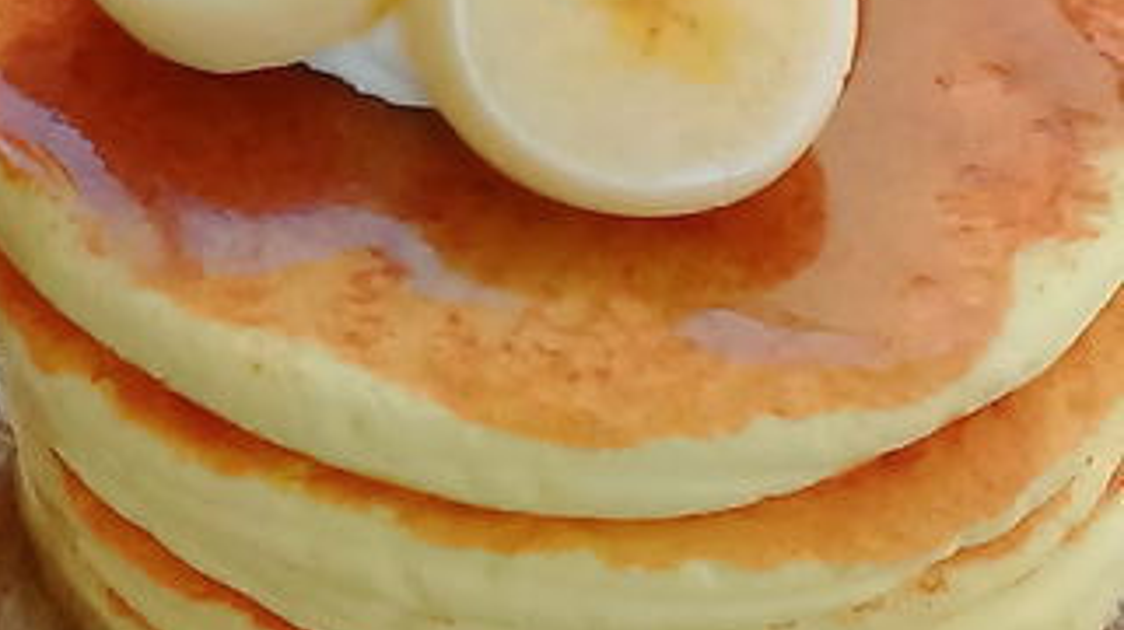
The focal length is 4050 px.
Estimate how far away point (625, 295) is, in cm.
16.7
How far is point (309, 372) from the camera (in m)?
0.166
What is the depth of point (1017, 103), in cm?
17.3
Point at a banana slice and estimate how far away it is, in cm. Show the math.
Position in the image: (635, 15)
Edges: (404, 12), (852, 19)
Span in the image = sqrt((852 - 404)**2 + (19 - 12)**2) = 448 px
Physical span ~ 1.9 cm
Depth = focal length * physical span / span in the image = 4050 * 1.9 / 448 = 17.2 cm
